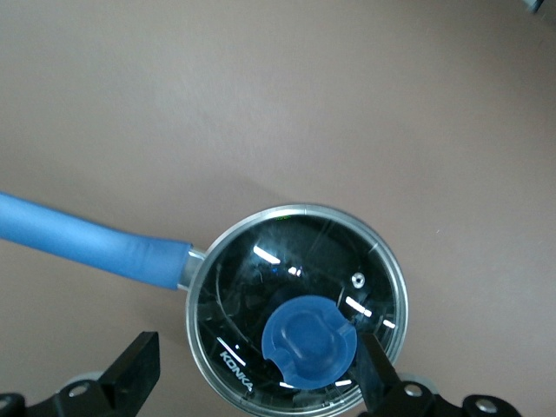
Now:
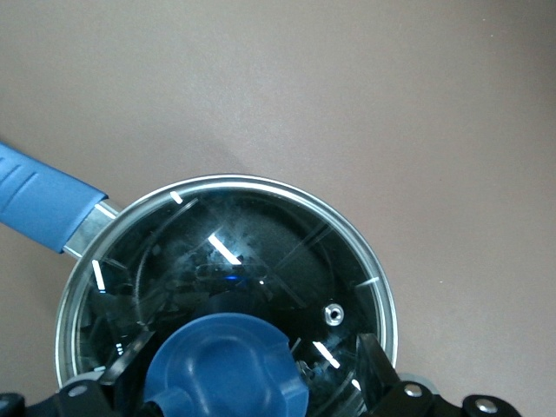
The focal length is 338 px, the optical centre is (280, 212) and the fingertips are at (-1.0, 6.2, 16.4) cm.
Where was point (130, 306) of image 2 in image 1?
[218, 307]
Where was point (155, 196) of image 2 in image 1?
[223, 240]
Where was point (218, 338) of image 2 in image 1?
[294, 314]
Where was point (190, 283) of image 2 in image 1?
[255, 283]
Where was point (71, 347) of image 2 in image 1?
[198, 344]
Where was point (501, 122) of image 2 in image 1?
[453, 95]
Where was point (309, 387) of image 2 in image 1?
[355, 327]
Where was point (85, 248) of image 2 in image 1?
[190, 282]
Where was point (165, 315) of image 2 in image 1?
[246, 307]
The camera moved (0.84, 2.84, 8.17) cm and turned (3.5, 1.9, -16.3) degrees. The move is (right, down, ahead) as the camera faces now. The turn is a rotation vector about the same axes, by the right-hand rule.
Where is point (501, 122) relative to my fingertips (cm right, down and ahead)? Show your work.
In image 1: (453, 95)
Lens distortion: small
Corrected for the turn = (453, 95) rotated by (-3.5, -1.9, 16.3) degrees = (459, 169)
Parallax in y = 169 − 122 = 47 px
Pixels from centre = 169 − 212 = -43 px
Depth = (focal length × move down − pixels from centre × move ahead) ÷ parallax = (338 × 2.84 − (-43) × 8.17) ÷ 47 = (959.92 − (-351.31)) ÷ 47 = 1311.23 ÷ 47 = 27.9 cm
Right of the camera ≈ 18.5 cm
Down from the camera ≈ -7.6 cm
Offset = (right, down, depth) − fingertips = (18.5, -7.6, 27.9) − (-1.0, 6.2, 16.4) = (19.5, -13.8, 11.5) cm
Is that point where the fingertips would close? no
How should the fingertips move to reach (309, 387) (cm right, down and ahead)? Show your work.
In image 1: (355, 327)
Lens distortion: small, but there's too little parallax to triangulate reliably
Depth ≈ 17.8 cm
Right of the camera = (x − centre x) × depth ÷ focal length = (309 − 280) × 17.8 ÷ 338 = 1.5 cm
Down from the camera = (y − centre y) × depth ÷ focal length = (387 − 212) × 17.8 ÷ 338 = 9.2 cm
Offset = (right, down, depth) − fingertips = (1.5, 9.2, 17.8) − (-1.0, 6.2, 16.4) = (2.5, 3.0, 1.4) cm
Is that point where the fingertips would close? no
